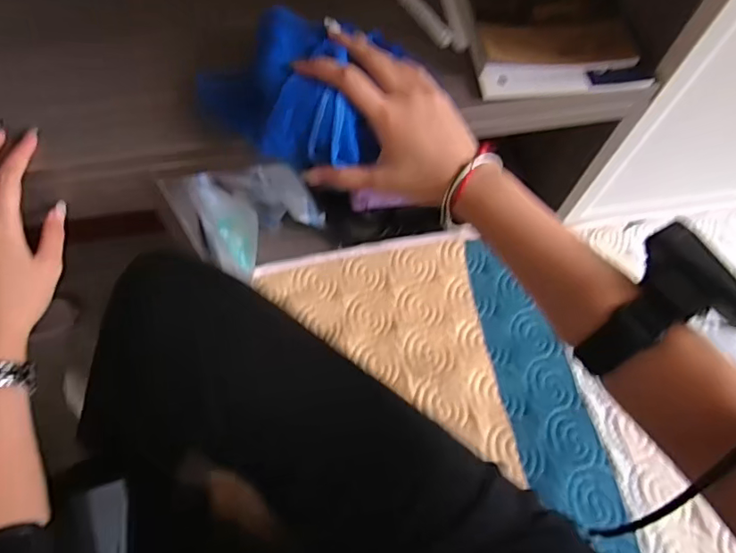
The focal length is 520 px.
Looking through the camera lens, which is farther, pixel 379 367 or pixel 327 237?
pixel 327 237

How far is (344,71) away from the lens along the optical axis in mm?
359

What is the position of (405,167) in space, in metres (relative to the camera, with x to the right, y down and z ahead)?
(0.027, -0.083, 0.384)

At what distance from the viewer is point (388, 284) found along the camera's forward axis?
675 mm

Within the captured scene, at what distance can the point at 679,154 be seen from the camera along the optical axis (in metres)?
0.829

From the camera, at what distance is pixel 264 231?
0.711m

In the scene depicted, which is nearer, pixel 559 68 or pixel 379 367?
pixel 559 68

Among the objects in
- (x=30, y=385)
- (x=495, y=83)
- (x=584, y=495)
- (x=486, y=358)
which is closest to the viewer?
(x=30, y=385)

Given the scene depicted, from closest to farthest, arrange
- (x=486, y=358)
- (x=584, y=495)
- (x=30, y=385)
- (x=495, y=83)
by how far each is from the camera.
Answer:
(x=30, y=385)
(x=495, y=83)
(x=584, y=495)
(x=486, y=358)

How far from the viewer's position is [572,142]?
21.26 inches

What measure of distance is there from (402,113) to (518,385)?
1.224 ft

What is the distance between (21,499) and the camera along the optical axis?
310 mm

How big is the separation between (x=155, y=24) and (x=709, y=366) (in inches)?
21.09

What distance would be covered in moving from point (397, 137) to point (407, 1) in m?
0.173

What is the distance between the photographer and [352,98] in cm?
36.5

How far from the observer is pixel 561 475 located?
0.570m

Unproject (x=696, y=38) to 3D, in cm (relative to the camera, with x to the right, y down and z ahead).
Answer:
(25.1, -18.4, 39.8)

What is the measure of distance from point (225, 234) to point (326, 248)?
20.3cm

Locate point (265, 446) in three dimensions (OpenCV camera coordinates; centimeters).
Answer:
(-9.2, 14.5, 46.6)

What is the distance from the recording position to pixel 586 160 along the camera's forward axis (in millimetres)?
538

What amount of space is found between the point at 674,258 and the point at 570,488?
315 millimetres

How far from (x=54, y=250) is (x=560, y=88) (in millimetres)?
434
